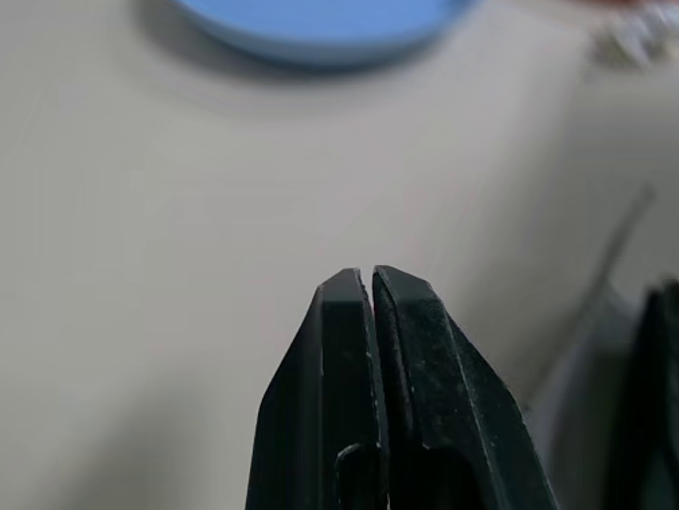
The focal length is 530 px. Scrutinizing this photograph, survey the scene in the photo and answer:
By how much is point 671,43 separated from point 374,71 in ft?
0.527

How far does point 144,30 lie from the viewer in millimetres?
263

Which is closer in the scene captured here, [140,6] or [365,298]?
[365,298]

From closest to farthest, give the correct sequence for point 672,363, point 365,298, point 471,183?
point 365,298
point 672,363
point 471,183

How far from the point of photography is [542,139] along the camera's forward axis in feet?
0.766

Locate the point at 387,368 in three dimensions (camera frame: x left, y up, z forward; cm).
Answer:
(-0.6, -1.5, 7.1)

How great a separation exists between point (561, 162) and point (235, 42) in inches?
6.10

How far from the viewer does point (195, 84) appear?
0.241 meters

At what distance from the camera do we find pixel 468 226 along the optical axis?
20.2 cm

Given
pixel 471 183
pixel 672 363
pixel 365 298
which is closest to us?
pixel 365 298

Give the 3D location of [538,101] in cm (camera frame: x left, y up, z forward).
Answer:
(-9.3, 7.2, 24.9)

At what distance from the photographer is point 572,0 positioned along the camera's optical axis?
0.985 feet

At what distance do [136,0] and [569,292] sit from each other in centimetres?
26.1

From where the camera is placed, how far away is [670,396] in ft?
0.443

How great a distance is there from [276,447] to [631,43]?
287mm

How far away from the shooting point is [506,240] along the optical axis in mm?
198

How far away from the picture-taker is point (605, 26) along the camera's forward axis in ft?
0.942

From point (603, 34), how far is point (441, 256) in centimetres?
18.1

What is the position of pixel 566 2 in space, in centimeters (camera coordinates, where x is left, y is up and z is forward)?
(-12.9, 14.4, 29.9)

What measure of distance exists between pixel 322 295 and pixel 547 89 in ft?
0.712

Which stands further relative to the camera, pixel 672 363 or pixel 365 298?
pixel 672 363

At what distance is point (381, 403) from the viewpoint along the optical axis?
0.063 metres
